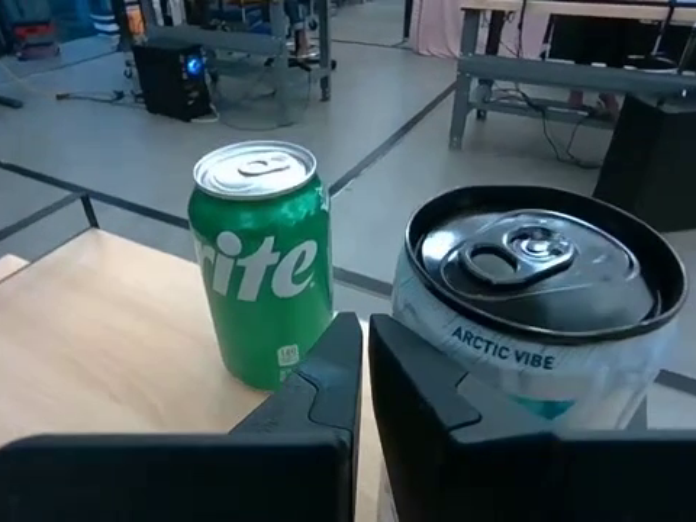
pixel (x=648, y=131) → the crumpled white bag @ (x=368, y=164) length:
No crumpled white bag visible.
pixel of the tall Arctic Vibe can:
(x=535, y=341)
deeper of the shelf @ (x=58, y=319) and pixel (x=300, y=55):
Pixel (x=300, y=55).
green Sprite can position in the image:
(x=260, y=268)
